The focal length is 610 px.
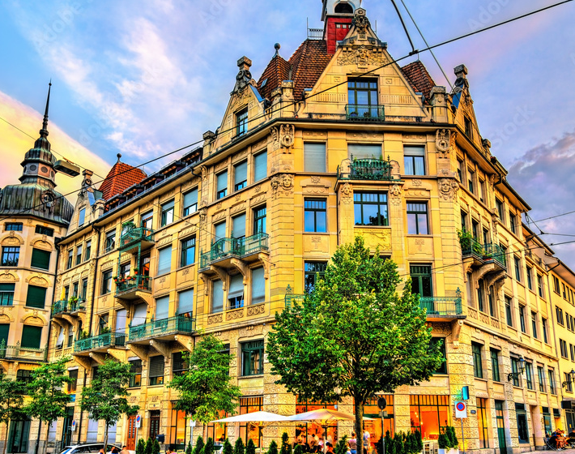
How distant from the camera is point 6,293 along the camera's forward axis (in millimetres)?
49356

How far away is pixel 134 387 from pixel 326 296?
2074cm

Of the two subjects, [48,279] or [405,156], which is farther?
[48,279]

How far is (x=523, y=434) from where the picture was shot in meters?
36.3

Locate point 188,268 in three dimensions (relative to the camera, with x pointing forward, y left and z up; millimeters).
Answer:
(36503, 5891, -2452)

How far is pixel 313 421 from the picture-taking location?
28.3 m

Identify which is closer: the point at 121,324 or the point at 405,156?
the point at 405,156

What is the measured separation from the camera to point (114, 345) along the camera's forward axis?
39311mm

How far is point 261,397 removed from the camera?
99.0 ft

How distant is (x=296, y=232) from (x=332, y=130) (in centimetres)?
578

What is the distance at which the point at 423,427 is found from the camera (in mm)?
27960

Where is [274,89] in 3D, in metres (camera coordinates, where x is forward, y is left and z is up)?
(33.96, 0.71, 7.73)

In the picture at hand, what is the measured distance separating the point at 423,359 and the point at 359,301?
3167mm

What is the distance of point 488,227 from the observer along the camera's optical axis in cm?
3612

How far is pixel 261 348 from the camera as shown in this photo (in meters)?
30.7

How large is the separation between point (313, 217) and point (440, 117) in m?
8.67

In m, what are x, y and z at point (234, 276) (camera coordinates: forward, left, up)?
(33.49, 2.89, -2.69)

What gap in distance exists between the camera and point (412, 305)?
2283 cm

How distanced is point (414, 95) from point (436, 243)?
26.6 ft

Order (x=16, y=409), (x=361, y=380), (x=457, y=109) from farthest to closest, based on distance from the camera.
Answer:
(x=16, y=409), (x=457, y=109), (x=361, y=380)

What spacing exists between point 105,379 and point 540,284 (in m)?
33.5

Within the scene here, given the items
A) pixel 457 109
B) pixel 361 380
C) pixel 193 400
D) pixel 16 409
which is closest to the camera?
pixel 361 380

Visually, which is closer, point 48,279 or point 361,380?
point 361,380
